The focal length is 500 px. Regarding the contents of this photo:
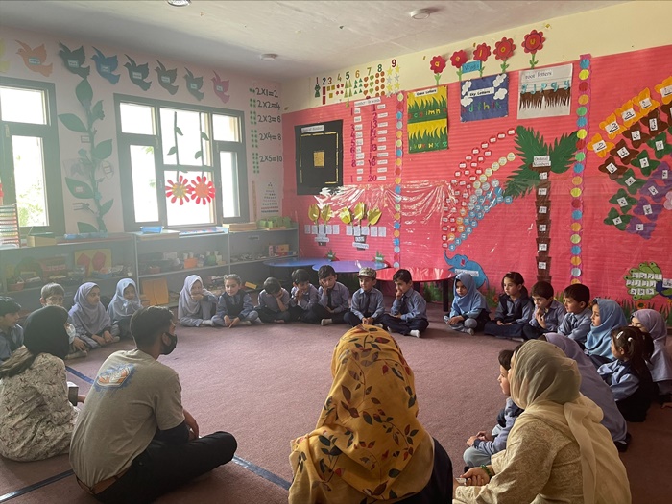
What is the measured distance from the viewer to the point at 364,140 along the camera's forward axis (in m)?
6.60

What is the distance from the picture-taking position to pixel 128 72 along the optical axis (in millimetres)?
5797

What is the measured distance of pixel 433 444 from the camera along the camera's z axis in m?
1.49

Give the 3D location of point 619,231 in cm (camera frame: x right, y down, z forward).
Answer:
(270, -19, 477)

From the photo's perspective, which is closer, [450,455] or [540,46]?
[450,455]

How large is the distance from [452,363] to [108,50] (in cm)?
498

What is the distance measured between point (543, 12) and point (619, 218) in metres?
2.08

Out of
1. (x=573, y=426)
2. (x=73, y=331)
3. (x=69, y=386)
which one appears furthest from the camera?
(x=73, y=331)

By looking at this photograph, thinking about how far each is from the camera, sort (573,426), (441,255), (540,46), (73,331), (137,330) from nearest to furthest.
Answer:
(573,426) → (137,330) → (73,331) → (540,46) → (441,255)

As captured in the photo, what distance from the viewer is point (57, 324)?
2.50 metres

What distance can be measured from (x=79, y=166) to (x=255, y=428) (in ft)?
13.1

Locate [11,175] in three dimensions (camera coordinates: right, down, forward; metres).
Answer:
(-3.24, -0.77, 4.99)

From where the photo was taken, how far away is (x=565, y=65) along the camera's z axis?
4902mm

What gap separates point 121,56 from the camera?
5.73 m

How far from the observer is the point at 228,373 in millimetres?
3842

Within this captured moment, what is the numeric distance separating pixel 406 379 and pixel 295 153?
249 inches

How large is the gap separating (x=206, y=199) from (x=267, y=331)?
247 cm

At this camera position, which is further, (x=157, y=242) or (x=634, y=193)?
(x=157, y=242)

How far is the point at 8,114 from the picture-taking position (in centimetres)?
499

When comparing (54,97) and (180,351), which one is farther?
(54,97)

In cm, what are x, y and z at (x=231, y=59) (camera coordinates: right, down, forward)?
(-129, -240, 621)

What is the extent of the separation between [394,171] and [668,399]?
157 inches

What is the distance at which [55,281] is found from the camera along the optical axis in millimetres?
5051
